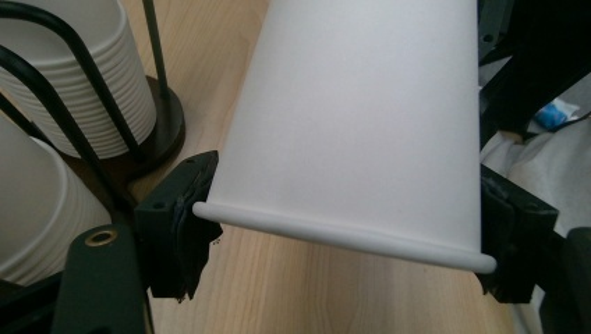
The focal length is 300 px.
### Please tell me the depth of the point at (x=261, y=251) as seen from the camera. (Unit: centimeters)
Maybe 21.2 cm.

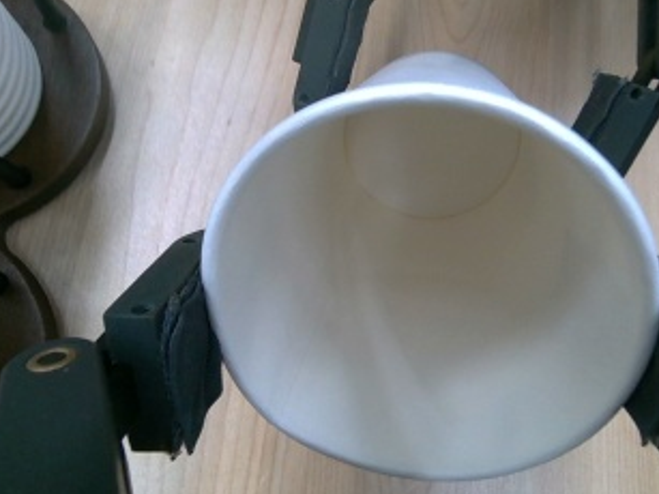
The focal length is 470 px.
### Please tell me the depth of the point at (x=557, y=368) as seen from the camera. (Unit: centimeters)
Maybe 8.0 cm.

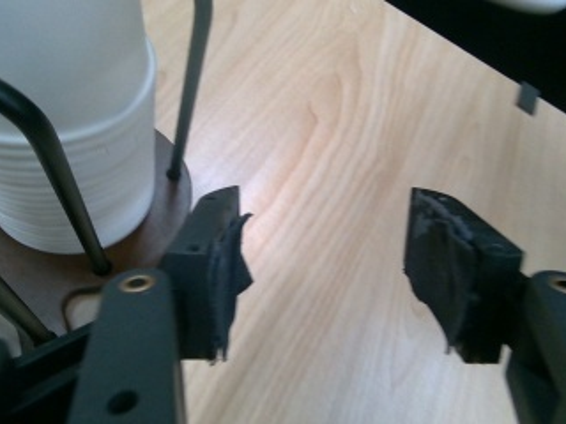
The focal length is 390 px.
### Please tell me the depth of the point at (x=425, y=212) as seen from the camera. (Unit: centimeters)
Maybe 9.9 cm.

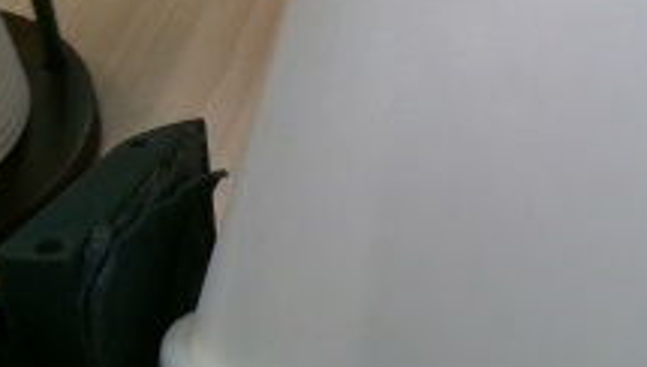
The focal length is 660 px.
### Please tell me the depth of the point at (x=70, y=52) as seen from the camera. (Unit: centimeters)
Maybe 25.2 cm.

